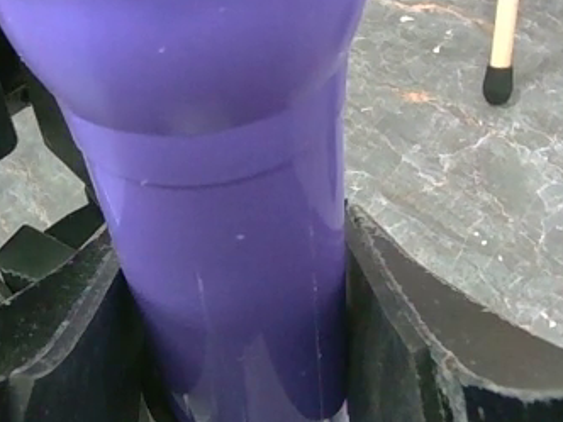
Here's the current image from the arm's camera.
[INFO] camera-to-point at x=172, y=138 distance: 2.9 inches
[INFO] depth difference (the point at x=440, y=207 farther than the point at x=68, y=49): 15.3 inches
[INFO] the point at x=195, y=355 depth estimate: 4.1 inches
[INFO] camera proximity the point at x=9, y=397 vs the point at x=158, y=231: The point at x=9, y=397
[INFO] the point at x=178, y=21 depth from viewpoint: 2.5 inches
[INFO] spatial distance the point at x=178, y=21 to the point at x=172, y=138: 0.6 inches
